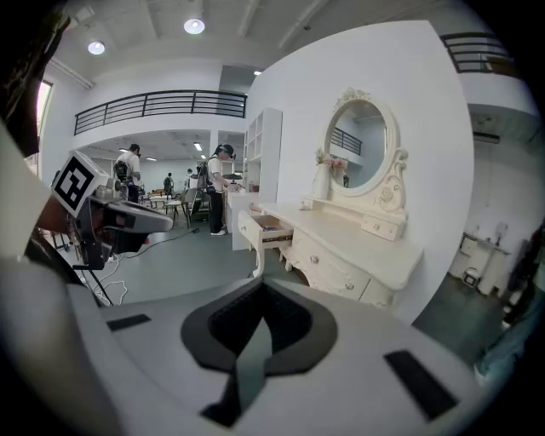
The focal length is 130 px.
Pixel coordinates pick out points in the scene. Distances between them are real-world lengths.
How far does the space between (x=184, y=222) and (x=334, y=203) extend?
2.884 metres

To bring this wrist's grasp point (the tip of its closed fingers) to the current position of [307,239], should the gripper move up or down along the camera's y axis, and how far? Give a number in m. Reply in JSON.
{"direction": "down", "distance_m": 0.044}

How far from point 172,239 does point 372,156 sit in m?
2.576

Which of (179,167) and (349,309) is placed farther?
(179,167)

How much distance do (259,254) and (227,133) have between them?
3.698m

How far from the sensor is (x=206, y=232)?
2160 mm

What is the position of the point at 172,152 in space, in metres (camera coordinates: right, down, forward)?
(-3.305, -2.274, 3.580)

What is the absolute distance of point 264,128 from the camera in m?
1.414

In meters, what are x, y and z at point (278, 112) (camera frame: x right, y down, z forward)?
(0.134, -1.364, 1.403)

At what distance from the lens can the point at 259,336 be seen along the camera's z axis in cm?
66.9

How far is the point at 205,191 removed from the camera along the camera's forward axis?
6.002 ft

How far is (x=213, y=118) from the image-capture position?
2.934 metres

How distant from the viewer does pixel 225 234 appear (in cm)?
216.9

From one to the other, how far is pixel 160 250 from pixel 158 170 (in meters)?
3.847

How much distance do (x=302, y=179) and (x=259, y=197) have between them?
2.117ft

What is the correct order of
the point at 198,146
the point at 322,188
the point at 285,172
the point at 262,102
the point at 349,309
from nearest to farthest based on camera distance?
the point at 349,309
the point at 322,188
the point at 285,172
the point at 262,102
the point at 198,146

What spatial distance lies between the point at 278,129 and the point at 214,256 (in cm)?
182.2

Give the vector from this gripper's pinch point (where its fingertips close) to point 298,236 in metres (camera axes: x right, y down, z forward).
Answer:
(0.155, 0.038, 0.500)

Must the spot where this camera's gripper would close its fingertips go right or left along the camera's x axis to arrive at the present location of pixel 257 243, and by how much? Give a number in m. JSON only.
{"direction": "left", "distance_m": 0.042}

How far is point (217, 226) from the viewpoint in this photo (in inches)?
80.83

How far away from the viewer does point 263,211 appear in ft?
3.326

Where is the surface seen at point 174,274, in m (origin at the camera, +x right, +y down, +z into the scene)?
(-0.981, 0.601, 1.110)

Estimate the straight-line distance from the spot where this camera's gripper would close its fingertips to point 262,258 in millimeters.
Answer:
1102

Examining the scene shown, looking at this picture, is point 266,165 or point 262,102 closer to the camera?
point 266,165

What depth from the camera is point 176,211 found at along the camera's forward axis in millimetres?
2796

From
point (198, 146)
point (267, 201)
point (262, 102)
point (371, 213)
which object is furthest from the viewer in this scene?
point (198, 146)

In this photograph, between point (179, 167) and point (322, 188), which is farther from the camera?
point (179, 167)
